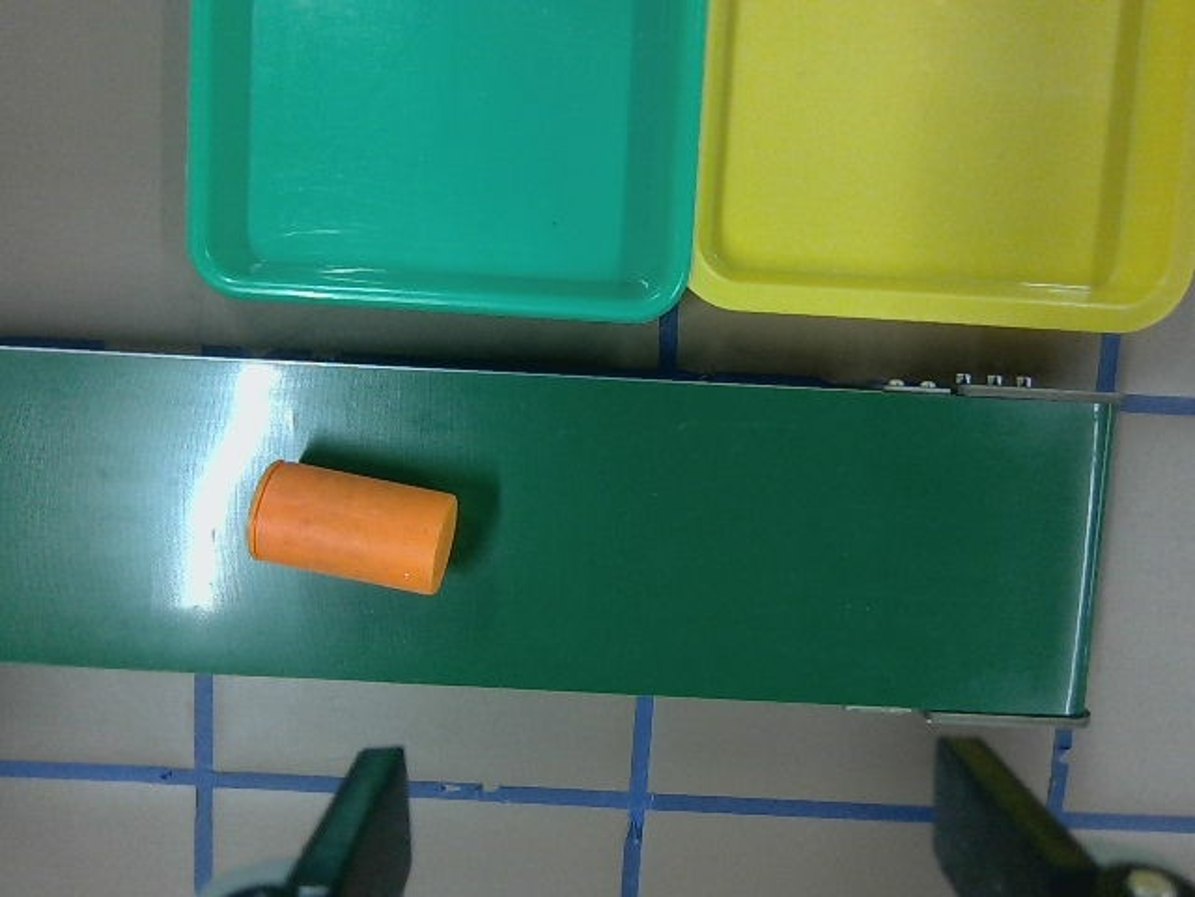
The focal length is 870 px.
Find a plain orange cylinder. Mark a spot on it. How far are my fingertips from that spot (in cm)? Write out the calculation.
Where the fingertips would meet: at (665, 761), depth ~ 16.0 cm
Plain orange cylinder: at (322, 522), depth ~ 37.5 cm
Ahead = object depth - fingertip depth = 37.5 - 16.0 = 21.5 cm
Right of the fingertips ~ -13.2 cm
Down from the fingertips ~ -2.6 cm
Total distance = sqrt(ahead**2 + right**2 + down**2) = sqrt(21.5**2 + (-13.2)**2 + (-2.6)**2) = 25.4 cm
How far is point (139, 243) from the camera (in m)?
0.457
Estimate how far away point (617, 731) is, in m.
0.487
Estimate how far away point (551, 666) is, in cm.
41.5
